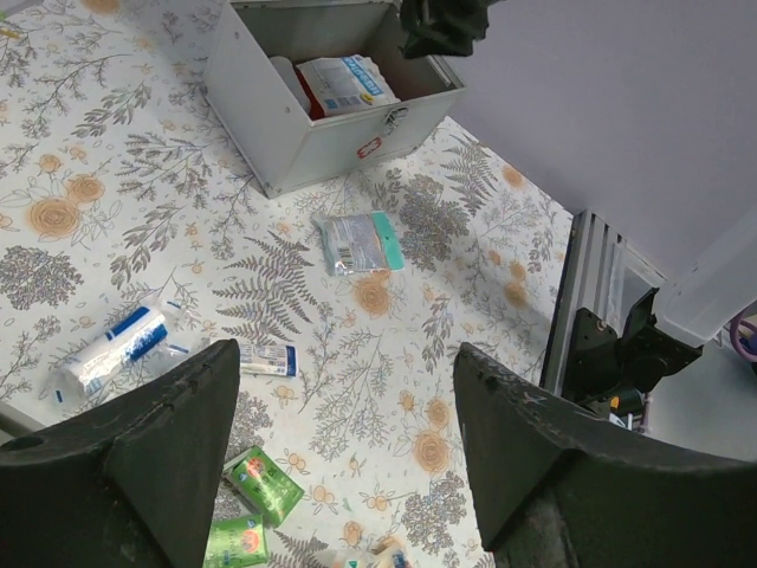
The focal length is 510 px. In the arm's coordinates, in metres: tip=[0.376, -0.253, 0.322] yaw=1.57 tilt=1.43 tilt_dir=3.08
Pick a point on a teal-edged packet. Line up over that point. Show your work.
Teal-edged packet: at (363, 249)
Where the gripper would land: (176, 502)
Offset right in the picture ≈ 0.155 m
Offset up in the picture ≈ 0.275 m
Picture right, in the arm's axes = (cos(yaw), sin(yaw)) = (cos(1.57), sin(1.57)) = (0.001, 1.000)
Picture up, in the arm's axes = (-sin(yaw), cos(yaw)) = (-1.000, 0.001)
Move = offset right · picture right + offset up · picture up = 0.155 · (0.001, 1.000) + 0.275 · (-1.000, 0.001) = (-0.275, 0.155) m
Target = tip + move = (0.376, -0.253) + (-0.275, 0.155) = (0.101, -0.098) m
Distance to move = √((-0.275)² + 0.155²) = 0.316 m
Lined up before moving (within 0.02 m)? 0.316 ≥ 0.02, so no
